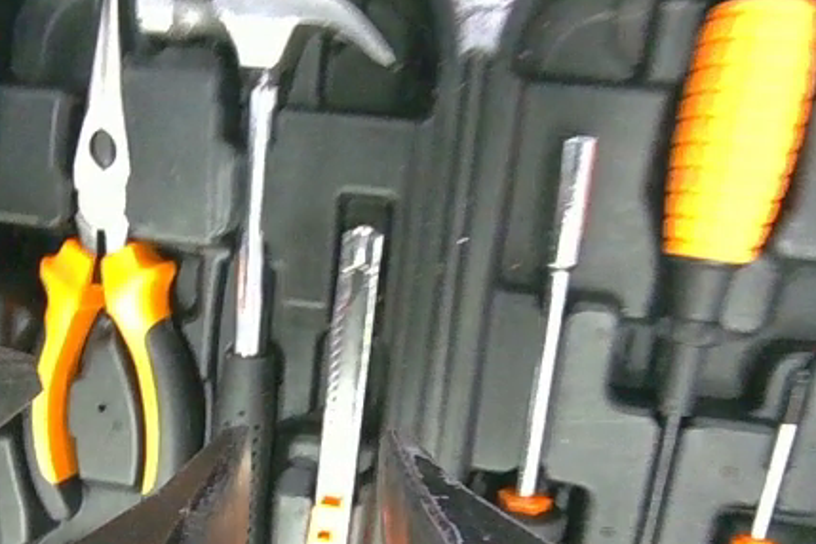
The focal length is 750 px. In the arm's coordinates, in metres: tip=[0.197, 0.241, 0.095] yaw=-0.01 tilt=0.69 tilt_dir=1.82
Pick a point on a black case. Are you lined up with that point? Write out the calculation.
Black case: at (434, 149)
Going straight down, the gripper lands at: (364, 369)
Gap right in the image ≈ 0.018 m
Gap up in the image ≈ 0.060 m
Image right, in the arm's axes = (cos(yaw), sin(yaw)) = (cos(-0.01), sin(-0.01)) = (1.000, -0.010)
Image up, in the arm's axes = (-sin(yaw), cos(yaw)) = (0.010, 1.000)
Move = gap right × image right + gap up × image up = 0.018 × (1.000, -0.010) + 0.060 × (0.010, 1.000) = (0.019, 0.060) m
Target = tip + move = (0.197, 0.241) + (0.019, 0.060) = (0.216, 0.301) m
Length of the move = √(0.019² + 0.060²) = 0.063 m
Lined up (within 0.02 m)? 0.063 ≥ 0.02, so no
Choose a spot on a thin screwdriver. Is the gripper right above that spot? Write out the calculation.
Thin screwdriver: at (748, 96)
Going straight down, the gripper lands at: (364, 369)
Gap right in the image ≈ 0.091 m
Gap up in the image ≈ 0.071 m
Image right, in the arm's axes = (cos(yaw), sin(yaw)) = (cos(-0.01), sin(-0.01)) = (1.000, -0.010)
Image up, in the arm's axes = (-sin(yaw), cos(yaw)) = (0.010, 1.000)
Move = gap right × image right + gap up × image up = 0.091 × (1.000, -0.010) + 0.071 × (0.010, 1.000) = (0.092, 0.070) m
Target = tip + move = (0.197, 0.241) + (0.092, 0.070) = (0.289, 0.311) m
Length of the move = √(0.092² + 0.070²) = 0.116 m
Lined up (within 0.02 m)? 0.116 ≥ 0.02, so no
